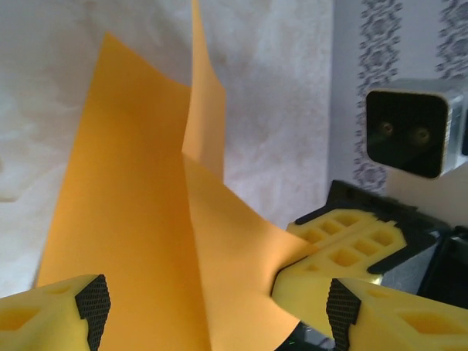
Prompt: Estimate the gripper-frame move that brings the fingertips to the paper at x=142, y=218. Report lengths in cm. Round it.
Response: You'd move 5 cm left, 4 cm down and 10 cm forward.

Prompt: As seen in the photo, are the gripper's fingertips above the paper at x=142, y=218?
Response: No.

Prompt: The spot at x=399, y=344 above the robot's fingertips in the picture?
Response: No.

